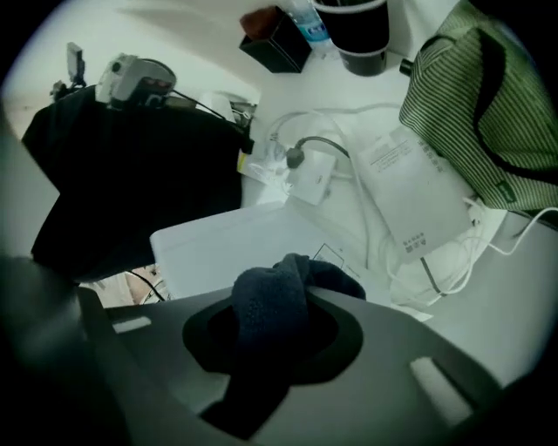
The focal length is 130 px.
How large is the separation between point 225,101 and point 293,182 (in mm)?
1124

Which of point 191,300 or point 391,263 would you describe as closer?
point 191,300

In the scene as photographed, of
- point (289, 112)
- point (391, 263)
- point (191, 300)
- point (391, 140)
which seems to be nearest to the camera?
point (191, 300)

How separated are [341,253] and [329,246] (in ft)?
0.09

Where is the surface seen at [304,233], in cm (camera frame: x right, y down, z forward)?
(4.6, 2.9, 22.7)

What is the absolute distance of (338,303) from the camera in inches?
2.68

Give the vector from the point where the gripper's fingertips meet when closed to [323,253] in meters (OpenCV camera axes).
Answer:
(0.080, 0.006, 0.094)

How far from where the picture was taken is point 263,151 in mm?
266

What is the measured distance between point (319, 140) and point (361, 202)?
134 mm

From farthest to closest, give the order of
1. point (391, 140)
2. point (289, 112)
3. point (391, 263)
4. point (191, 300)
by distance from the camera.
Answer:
point (289, 112) → point (391, 263) → point (391, 140) → point (191, 300)

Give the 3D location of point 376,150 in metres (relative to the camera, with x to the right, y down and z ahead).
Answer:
(0.155, -0.107, 0.166)

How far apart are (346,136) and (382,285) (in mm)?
299

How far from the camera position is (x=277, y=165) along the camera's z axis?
0.829 feet

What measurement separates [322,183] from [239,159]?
0.23 metres

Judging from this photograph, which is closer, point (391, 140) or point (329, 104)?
point (391, 140)

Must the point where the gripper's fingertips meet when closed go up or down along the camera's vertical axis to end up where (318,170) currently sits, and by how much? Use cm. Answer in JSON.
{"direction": "up", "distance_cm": 13.6}

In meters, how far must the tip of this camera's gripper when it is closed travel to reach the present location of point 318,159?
0.20

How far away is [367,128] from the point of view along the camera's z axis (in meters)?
0.18

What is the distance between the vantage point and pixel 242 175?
37.0cm

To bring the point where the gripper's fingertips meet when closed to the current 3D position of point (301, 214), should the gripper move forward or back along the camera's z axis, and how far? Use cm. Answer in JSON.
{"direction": "forward", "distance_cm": 18.1}

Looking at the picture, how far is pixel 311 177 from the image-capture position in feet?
0.75

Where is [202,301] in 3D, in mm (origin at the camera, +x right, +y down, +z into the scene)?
(-48, 53, 68)

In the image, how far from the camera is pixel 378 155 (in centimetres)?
16.5

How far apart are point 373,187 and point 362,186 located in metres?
0.03

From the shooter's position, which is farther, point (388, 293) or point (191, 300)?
point (388, 293)

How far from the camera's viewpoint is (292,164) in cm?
23.0

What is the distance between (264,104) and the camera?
274mm
